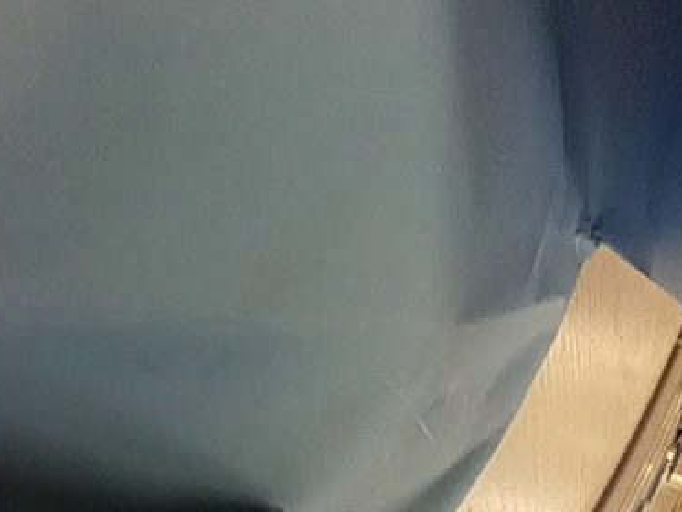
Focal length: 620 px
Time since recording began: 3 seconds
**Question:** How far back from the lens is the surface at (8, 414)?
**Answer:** 6.1cm

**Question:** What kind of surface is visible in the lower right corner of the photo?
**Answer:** A pale beige surface with a wood-like grain is visible there.

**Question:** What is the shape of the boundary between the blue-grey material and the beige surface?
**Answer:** Slanted and slightly curved

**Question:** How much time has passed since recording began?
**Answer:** 3 seconds

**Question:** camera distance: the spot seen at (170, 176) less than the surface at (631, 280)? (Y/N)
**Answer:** Y

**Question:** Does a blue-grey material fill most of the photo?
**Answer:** Yes, a blue-grey material fills most of the view.

